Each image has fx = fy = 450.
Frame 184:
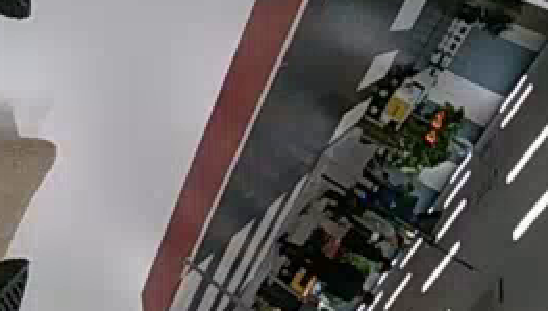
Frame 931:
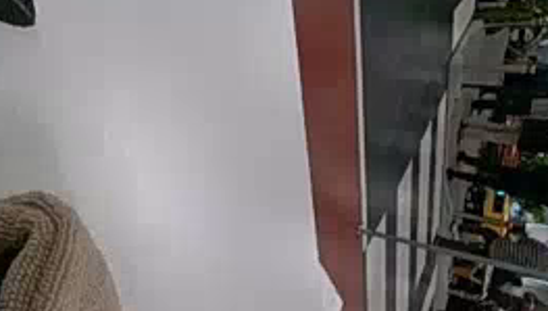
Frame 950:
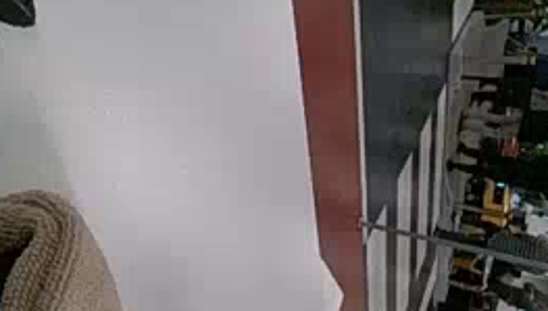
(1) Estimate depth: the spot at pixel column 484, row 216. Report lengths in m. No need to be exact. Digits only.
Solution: 6.8
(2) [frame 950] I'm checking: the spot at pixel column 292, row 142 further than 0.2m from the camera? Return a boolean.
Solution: true
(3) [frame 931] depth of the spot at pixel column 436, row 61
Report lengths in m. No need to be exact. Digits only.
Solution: 5.0
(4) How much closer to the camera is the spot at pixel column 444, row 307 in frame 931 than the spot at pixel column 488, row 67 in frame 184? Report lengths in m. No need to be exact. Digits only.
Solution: 2.8
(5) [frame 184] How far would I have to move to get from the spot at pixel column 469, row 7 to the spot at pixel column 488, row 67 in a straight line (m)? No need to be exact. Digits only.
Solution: 1.3
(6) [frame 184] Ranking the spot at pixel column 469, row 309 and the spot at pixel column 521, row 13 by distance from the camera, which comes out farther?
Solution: spot at pixel column 521, row 13
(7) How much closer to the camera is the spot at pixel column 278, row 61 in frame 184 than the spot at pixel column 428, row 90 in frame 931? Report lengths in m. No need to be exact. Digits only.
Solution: 1.8
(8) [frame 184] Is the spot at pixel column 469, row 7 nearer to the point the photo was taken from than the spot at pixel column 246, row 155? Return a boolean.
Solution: false
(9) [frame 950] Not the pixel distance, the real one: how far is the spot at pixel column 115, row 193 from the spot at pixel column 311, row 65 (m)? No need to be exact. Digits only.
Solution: 2.3
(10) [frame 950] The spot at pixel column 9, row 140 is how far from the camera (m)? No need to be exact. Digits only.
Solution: 0.2
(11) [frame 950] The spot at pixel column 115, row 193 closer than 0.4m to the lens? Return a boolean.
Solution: true
